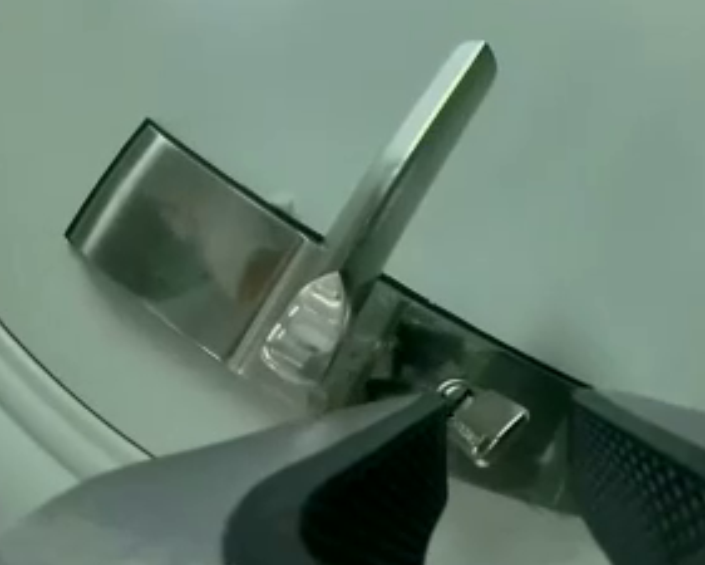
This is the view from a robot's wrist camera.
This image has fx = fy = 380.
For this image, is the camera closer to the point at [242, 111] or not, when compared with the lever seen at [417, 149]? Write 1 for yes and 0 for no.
0
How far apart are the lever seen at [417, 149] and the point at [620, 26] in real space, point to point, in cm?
20.4 cm
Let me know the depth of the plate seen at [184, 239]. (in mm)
177 mm
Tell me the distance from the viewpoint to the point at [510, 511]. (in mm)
171 mm
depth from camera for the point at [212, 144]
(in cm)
18.2 cm
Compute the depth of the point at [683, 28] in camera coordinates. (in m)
0.167 m
